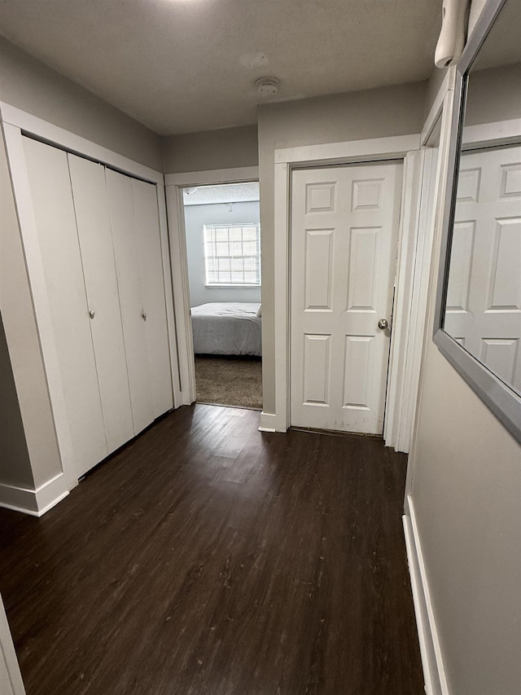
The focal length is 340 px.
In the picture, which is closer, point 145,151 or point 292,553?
point 292,553

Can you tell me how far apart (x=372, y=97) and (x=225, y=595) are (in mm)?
2803

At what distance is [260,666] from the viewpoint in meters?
1.16

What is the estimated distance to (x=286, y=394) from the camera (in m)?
2.69

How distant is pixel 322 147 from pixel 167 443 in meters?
2.37

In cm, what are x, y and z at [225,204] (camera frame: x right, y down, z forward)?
(-65, -263, 621)

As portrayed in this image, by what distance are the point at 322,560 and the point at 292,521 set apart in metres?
0.26

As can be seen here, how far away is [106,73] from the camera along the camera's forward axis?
187 cm

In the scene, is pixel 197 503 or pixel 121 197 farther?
pixel 121 197

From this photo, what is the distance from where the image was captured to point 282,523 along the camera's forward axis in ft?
5.85

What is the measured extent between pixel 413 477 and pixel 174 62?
2462 millimetres

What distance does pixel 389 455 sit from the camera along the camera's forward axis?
239 centimetres

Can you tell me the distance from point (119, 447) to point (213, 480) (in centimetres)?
84

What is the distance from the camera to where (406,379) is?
2312 millimetres

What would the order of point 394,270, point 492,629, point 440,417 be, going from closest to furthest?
point 492,629, point 440,417, point 394,270

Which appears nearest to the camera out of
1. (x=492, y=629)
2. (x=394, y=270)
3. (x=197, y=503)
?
(x=492, y=629)

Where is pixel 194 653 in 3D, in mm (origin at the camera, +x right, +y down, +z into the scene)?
(-232, 1082, 1200)

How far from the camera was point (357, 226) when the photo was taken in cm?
234

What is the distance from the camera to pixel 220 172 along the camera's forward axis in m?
2.72

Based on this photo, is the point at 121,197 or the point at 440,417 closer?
the point at 440,417

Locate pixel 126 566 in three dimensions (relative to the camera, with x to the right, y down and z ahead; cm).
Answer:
(-61, 100, 154)

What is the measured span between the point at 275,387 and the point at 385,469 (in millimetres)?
971

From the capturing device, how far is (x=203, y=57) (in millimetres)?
1734
